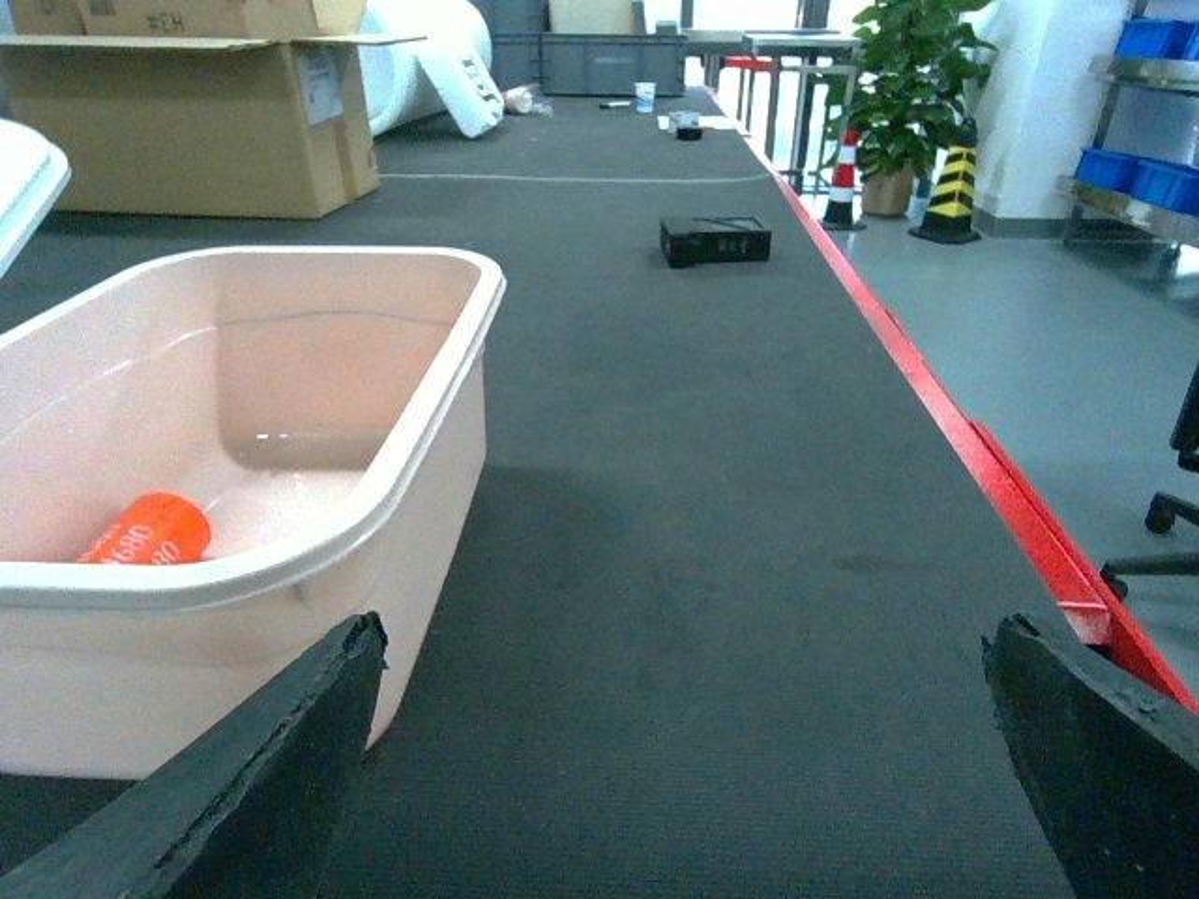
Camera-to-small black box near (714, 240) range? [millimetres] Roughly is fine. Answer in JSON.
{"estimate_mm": 974}
